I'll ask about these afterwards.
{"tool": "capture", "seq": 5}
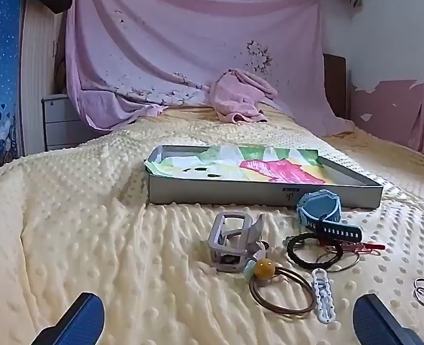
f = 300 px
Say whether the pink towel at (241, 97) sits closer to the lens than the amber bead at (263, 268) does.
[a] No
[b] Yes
a
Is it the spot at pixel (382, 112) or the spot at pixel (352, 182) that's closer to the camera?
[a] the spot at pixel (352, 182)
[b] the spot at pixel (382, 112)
a
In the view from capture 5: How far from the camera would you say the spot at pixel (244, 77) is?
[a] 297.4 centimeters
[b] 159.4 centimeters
b
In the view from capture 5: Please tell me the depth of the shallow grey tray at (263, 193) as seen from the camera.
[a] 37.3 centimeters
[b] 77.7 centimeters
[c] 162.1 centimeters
a
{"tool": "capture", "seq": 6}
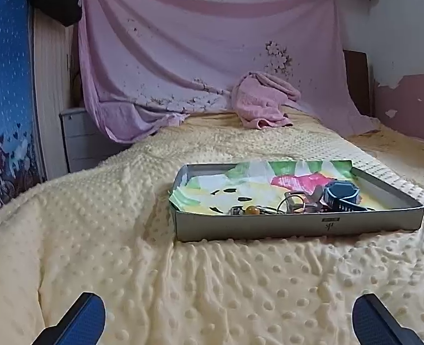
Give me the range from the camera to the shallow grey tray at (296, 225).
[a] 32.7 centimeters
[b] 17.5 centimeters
a
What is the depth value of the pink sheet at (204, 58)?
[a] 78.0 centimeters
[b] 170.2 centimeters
b
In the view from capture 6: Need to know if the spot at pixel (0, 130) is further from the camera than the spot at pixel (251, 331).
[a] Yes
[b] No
a
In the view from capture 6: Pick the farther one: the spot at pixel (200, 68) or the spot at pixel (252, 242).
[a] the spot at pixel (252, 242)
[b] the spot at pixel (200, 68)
b
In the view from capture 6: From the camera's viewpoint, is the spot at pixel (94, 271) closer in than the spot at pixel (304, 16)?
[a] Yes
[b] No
a
